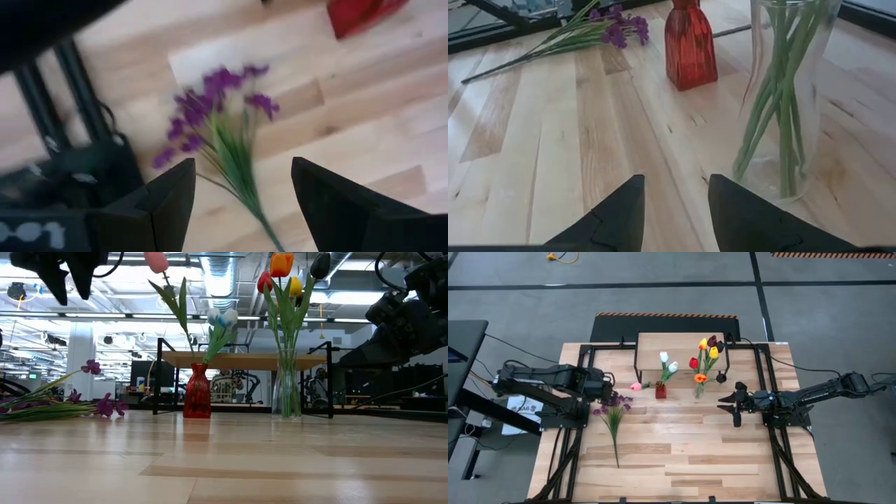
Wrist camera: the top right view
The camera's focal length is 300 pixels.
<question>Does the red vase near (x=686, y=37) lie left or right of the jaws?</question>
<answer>right</answer>
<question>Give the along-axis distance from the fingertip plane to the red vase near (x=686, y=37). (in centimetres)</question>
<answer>about 25.3 centimetres</answer>
